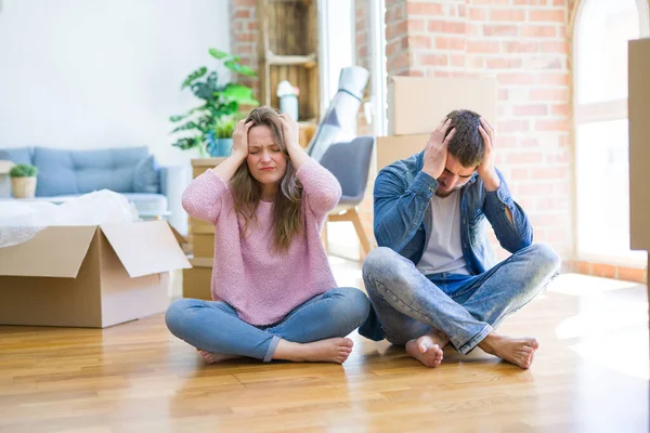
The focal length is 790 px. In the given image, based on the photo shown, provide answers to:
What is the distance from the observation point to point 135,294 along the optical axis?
9.36 ft

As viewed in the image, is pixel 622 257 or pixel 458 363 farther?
pixel 622 257

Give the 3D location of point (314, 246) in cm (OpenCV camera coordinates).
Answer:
(-3, 8, 210)

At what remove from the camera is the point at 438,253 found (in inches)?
82.2

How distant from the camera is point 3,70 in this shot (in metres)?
5.85

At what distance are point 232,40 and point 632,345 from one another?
481cm

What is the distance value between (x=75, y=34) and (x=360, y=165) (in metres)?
2.98

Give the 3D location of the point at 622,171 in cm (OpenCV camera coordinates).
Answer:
(135, -20, 360)

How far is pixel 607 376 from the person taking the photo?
179cm

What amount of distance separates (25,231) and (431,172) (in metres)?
1.47

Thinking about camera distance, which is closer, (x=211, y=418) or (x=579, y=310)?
(x=211, y=418)

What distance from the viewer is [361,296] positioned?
6.79 feet

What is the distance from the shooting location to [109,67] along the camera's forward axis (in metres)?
6.07

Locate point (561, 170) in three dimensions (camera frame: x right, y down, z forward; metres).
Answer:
(1.17, -0.23, 3.90)

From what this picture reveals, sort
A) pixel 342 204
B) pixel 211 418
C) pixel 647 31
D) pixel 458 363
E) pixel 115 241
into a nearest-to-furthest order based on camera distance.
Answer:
pixel 211 418 → pixel 458 363 → pixel 115 241 → pixel 647 31 → pixel 342 204

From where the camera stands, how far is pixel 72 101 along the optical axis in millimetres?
6000

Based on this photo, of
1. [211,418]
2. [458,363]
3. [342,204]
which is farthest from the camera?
[342,204]

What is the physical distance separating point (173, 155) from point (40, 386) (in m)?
4.50

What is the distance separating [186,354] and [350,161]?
2.19 meters

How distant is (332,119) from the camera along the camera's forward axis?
3.76m

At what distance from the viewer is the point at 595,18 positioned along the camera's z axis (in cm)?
375

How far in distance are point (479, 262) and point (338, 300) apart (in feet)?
1.27

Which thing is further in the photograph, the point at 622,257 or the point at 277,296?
the point at 622,257
